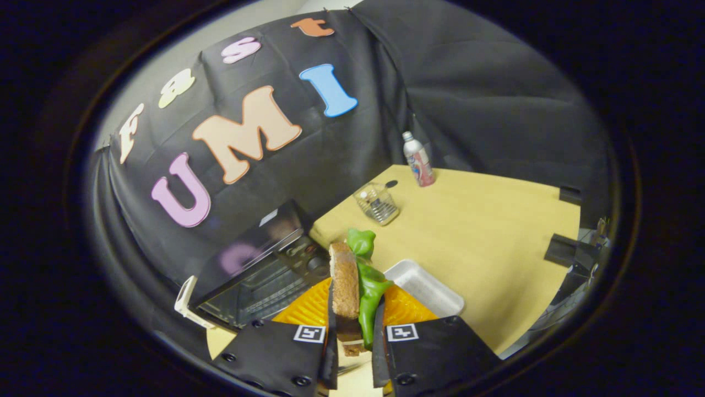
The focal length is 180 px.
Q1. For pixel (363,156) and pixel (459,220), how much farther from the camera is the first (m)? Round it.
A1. 0.40m

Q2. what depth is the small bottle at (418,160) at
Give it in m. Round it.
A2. 0.48m

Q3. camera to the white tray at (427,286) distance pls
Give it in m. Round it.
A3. 0.25m

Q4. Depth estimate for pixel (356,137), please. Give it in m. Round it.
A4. 0.71m

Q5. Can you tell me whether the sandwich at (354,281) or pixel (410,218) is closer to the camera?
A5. the sandwich at (354,281)

